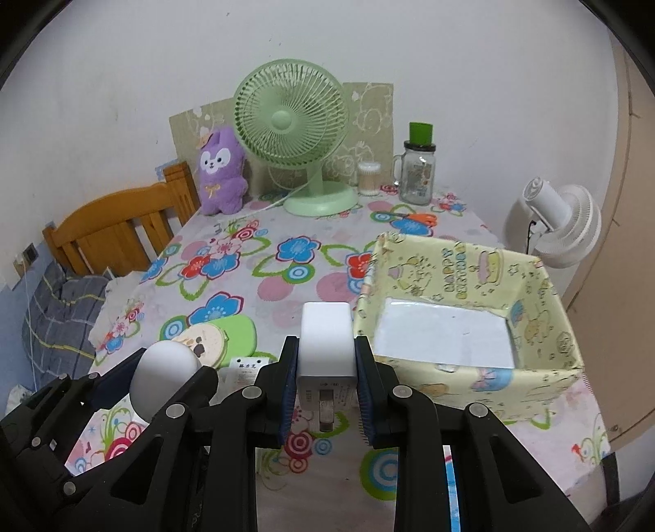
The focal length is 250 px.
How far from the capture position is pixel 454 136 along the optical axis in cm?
54.0

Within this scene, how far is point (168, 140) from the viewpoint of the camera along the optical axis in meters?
0.527

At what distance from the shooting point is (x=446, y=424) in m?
0.064

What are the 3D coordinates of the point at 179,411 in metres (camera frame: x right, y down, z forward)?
(-0.047, 0.042, 0.063)

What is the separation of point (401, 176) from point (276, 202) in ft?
1.003

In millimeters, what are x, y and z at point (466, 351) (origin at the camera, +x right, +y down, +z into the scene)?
(155, 78, 240)

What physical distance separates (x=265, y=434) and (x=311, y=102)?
16.75 inches

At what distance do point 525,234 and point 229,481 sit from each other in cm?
106.3

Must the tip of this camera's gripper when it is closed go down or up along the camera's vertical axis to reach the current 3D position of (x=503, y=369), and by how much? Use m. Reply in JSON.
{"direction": "down", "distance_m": 0.021}

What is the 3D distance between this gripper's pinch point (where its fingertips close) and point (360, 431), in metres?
0.126

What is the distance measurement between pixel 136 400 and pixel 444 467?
15.2 centimetres

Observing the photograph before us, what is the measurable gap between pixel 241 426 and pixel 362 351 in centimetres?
5.9

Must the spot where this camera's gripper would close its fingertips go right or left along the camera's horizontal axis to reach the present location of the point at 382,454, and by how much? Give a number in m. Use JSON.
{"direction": "right", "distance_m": 0.049}

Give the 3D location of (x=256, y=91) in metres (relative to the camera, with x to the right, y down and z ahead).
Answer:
(-0.117, -0.321, 0.329)

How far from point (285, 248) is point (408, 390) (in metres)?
0.380

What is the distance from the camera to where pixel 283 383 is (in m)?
0.083

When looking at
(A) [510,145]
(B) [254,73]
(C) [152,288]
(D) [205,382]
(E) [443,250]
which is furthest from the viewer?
(A) [510,145]

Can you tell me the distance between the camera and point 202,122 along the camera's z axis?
1.681 feet

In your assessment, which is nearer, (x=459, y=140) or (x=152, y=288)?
(x=152, y=288)

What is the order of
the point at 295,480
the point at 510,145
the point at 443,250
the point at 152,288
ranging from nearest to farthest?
the point at 295,480
the point at 443,250
the point at 152,288
the point at 510,145

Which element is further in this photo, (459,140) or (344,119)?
(459,140)

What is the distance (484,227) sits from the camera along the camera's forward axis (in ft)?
1.467

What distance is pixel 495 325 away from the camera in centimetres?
25.7

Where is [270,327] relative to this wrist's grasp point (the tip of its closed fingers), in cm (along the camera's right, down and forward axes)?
(-6.8, 2.1, 17.3)

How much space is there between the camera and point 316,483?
0.163m

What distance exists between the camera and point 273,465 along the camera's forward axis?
0.177 meters

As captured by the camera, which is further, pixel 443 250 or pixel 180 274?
pixel 180 274
